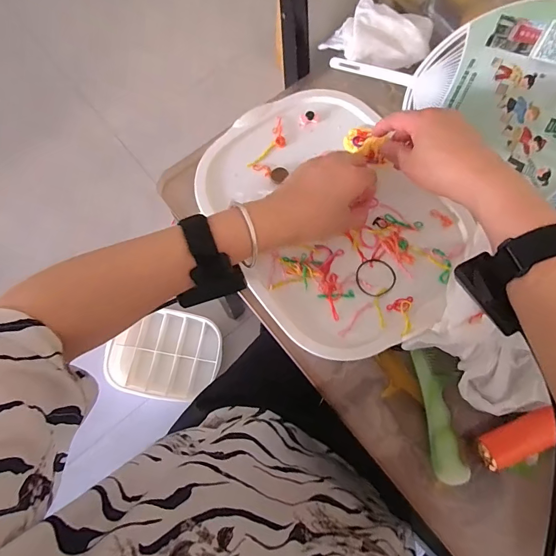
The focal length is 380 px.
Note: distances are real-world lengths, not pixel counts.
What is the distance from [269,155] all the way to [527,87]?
11.26 inches

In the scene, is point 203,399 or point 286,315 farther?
point 203,399

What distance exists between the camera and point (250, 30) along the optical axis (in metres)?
1.522

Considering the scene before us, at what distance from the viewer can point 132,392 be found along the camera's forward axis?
111.4cm

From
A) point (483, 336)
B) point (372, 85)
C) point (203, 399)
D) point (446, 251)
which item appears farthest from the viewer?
point (203, 399)

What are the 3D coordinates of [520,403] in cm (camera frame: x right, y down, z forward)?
(23.5, 12.2, 37.1)

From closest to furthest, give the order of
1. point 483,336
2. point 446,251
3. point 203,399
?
point 483,336, point 446,251, point 203,399

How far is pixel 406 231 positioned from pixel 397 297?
2.96 inches

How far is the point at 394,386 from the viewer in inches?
15.70

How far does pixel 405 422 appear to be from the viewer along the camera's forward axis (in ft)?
1.292

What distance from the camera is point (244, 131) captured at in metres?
0.462

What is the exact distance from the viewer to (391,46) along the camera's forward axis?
48.6cm

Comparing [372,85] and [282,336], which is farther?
[372,85]

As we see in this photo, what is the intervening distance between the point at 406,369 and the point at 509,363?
9.5 centimetres

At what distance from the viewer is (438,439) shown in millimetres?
378

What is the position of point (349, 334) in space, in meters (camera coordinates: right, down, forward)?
(0.075, 0.058, 0.399)

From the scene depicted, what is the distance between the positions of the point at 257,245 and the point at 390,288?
0.526ft

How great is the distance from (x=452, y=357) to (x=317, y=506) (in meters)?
0.199

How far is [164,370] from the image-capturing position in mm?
1128

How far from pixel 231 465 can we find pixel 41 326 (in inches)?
7.65

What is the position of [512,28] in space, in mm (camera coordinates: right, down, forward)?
(252, -269, 413)

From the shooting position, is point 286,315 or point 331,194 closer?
point 331,194

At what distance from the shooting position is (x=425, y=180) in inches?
13.20
